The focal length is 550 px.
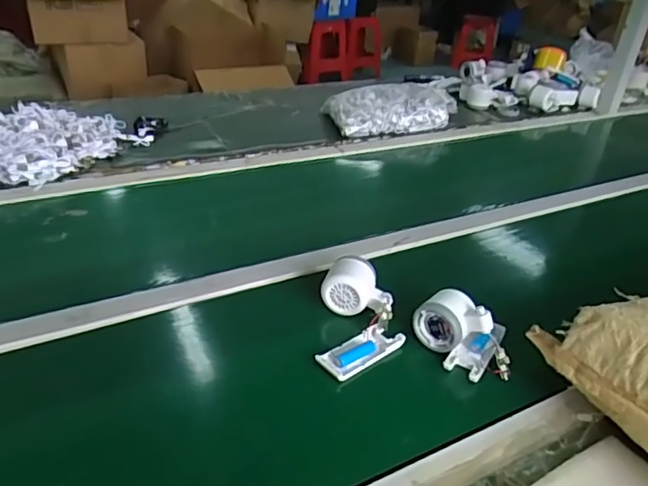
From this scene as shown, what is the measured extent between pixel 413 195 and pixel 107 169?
674 millimetres

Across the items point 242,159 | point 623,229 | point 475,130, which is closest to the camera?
point 242,159

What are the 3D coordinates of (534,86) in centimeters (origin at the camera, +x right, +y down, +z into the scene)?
(54.8, -40.7, 143.8)

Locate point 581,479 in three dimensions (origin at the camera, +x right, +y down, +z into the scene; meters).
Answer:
(0.226, 0.208, 0.485)

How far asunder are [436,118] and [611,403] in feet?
2.73

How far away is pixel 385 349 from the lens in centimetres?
61.7

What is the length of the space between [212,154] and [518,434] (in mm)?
747

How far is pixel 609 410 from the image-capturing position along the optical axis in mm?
504

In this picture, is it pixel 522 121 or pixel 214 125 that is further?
pixel 522 121

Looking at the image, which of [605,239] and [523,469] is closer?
[523,469]

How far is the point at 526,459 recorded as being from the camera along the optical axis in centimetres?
49.9

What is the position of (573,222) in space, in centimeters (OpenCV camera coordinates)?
(77.7, -6.4, 172.3)

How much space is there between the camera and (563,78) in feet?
4.95

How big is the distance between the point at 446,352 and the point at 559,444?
14.7 cm

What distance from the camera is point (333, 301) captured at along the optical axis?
66.4cm

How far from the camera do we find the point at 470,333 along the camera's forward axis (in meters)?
0.63

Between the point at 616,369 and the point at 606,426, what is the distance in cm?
7.6

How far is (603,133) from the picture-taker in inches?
57.94

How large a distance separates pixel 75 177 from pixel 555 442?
80.2 centimetres

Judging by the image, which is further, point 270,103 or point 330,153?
point 270,103

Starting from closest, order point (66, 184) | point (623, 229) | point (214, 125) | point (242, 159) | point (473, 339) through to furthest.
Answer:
point (473, 339)
point (66, 184)
point (242, 159)
point (214, 125)
point (623, 229)

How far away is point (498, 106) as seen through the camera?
4.652ft

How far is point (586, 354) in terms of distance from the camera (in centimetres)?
51.9
